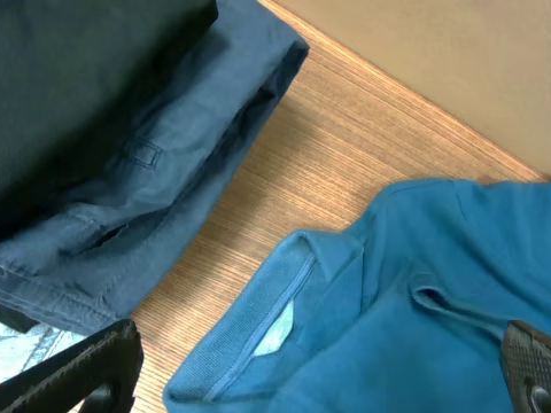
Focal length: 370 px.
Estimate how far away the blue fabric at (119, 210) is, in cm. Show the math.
True span: about 22.9 cm
Edge pixels: (18, 310), (299, 35)
Span in the image = sqrt((299 - 18)^2 + (310 - 35)^2) = 393 px
Depth = focal length * true span / span in the image = 370 * 22.9 / 393 = 21.6 cm
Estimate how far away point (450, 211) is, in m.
0.364
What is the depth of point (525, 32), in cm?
29.2
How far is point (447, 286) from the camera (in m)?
0.345
